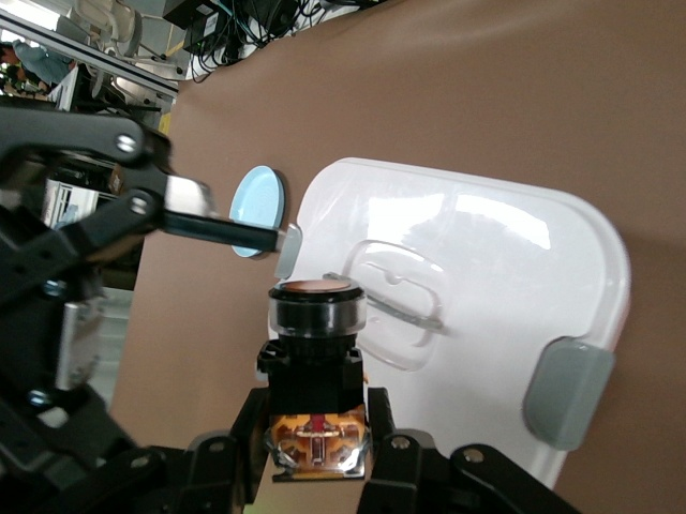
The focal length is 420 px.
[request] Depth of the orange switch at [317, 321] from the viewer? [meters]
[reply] About 0.133 m.
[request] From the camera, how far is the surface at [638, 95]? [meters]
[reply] 0.383 m from the camera.
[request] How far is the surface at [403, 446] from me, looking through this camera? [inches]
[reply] Its depth is about 4.5 in.
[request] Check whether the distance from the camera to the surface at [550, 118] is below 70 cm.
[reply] Yes
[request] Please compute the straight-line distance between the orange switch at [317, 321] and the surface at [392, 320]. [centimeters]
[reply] About 23.2 cm apart.
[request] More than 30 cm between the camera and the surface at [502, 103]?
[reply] Yes
